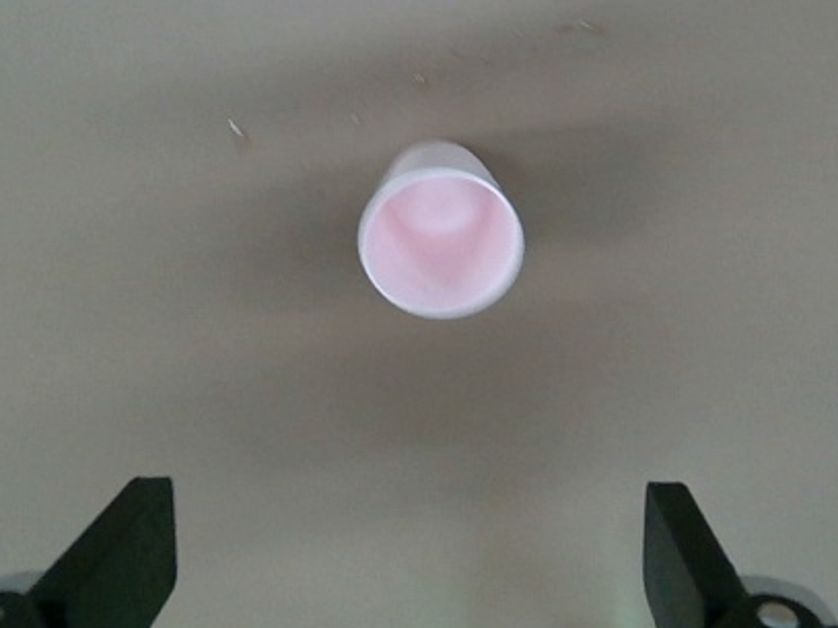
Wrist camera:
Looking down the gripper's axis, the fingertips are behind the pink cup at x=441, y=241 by 29.4 cm.
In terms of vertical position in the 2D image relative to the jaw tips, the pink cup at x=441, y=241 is further up.
